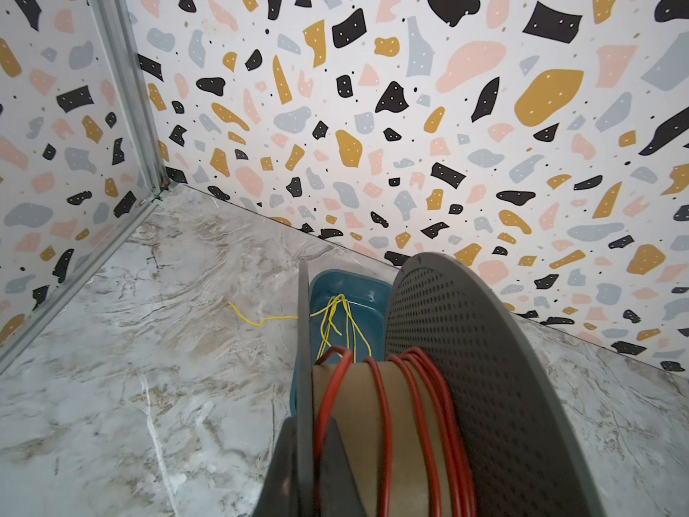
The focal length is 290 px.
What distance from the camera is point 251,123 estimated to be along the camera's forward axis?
1.558 ft

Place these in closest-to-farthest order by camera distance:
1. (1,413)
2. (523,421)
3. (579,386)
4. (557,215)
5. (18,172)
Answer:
1. (523,421)
2. (1,413)
3. (18,172)
4. (557,215)
5. (579,386)

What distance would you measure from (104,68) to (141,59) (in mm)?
54

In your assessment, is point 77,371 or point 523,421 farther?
point 77,371

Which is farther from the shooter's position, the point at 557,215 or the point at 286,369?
the point at 557,215

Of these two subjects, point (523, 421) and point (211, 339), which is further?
point (211, 339)

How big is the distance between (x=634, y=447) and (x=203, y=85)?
0.895m

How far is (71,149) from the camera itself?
395 mm

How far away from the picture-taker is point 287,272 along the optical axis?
52.2 cm

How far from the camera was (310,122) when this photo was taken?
1.500ft

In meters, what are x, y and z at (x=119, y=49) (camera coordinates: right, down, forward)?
(-0.328, -0.282, 0.400)

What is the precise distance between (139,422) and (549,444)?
1.392 feet

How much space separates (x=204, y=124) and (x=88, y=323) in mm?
347

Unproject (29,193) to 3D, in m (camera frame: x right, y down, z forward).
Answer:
(-0.431, -0.084, 0.355)

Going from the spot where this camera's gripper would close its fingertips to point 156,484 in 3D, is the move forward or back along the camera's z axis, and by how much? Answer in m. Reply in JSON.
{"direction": "forward", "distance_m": 0.209}

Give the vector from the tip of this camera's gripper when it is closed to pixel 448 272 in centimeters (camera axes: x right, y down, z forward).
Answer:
(5.4, -4.9, 3.6)

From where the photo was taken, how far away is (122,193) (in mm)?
515

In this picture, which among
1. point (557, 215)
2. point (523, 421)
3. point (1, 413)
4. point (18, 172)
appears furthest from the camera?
point (557, 215)

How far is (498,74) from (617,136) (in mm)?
168

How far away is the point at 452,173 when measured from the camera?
1.568ft

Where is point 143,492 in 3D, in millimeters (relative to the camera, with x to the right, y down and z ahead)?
(-228, 248, 293)

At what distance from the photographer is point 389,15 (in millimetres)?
359

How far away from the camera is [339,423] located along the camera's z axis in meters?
0.113

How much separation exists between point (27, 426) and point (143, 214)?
1.110ft

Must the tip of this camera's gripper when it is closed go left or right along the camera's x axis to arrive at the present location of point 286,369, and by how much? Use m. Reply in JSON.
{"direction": "left", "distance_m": 0.078}

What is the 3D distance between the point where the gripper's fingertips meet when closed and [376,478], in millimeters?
35

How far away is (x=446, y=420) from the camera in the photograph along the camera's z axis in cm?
11.9
